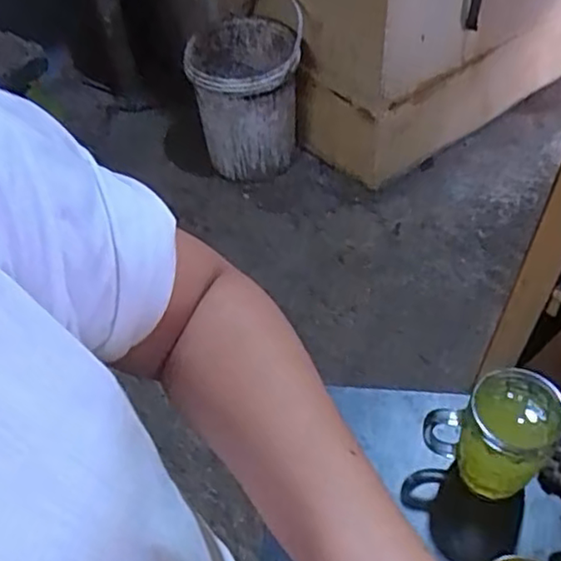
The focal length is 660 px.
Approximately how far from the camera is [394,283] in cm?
159.2

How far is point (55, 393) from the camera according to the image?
242 mm

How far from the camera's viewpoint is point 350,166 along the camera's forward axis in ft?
5.836

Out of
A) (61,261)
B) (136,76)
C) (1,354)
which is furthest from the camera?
(136,76)

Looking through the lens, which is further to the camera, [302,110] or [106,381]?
[302,110]

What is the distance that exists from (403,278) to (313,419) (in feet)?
4.345

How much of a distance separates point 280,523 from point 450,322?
122.9 cm

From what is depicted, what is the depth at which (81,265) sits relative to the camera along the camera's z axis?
284 mm

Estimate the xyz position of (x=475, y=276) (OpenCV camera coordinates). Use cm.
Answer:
(47.3, -0.9, 161.6)

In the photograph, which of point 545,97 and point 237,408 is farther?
point 545,97

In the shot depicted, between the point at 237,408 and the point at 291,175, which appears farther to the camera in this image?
the point at 291,175

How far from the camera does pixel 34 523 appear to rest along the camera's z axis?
226mm

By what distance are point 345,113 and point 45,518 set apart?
5.101 ft

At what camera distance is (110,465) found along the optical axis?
0.859 feet

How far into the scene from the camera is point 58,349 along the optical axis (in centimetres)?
24.9

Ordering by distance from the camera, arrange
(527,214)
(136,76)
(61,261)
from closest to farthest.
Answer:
(61,261)
(527,214)
(136,76)

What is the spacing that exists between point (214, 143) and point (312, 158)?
276mm

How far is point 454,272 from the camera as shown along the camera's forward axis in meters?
1.639

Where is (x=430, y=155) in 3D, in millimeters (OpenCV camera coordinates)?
(420, -351, 1859)

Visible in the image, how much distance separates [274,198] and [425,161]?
17.21 inches

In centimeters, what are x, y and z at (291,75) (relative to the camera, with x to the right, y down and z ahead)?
(2.9, -52.4, 168.5)

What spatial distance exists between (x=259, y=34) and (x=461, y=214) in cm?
69.7

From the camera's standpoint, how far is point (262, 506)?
317 millimetres
